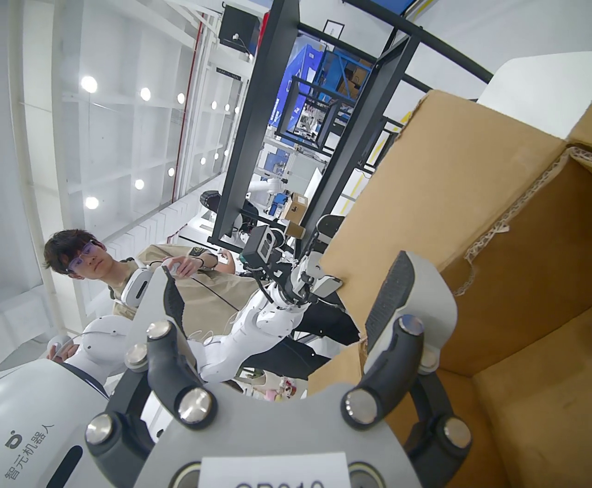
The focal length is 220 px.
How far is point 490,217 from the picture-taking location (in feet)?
0.480

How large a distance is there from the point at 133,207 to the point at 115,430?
19.134 feet

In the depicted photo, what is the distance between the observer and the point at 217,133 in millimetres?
5260

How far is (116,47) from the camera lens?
311.6 cm

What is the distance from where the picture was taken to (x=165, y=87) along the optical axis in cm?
435.2

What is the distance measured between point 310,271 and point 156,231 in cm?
518.0

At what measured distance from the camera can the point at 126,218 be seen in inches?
183.77

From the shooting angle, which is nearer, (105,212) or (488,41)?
(488,41)

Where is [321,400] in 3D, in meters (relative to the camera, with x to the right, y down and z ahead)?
(0.009, 0.043, 0.062)

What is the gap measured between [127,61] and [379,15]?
4.869 meters

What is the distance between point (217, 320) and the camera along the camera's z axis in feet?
2.839

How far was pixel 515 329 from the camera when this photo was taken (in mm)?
195

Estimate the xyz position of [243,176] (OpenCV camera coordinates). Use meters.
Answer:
(-0.163, -0.248, 0.793)

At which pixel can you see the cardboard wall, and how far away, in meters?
(463, 193), 0.159 meters

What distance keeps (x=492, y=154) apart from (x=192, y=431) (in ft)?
0.709

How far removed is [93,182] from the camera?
142.74 inches

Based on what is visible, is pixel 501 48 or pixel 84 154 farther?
pixel 84 154

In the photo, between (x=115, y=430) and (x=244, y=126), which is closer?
(x=115, y=430)
